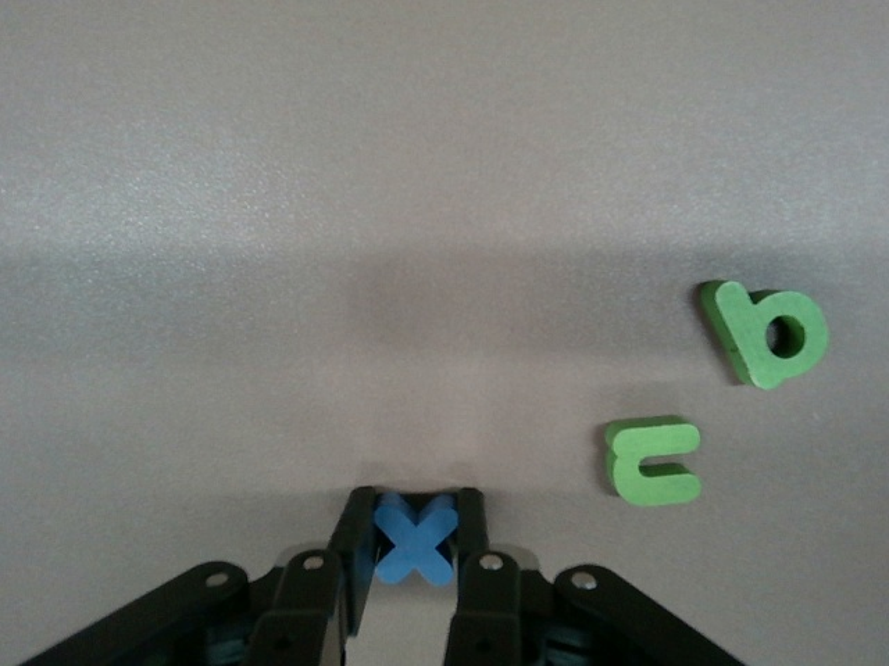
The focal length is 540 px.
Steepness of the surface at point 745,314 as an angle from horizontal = 2 deg
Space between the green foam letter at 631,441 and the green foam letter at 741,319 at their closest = 2 cm
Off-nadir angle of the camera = 8 deg
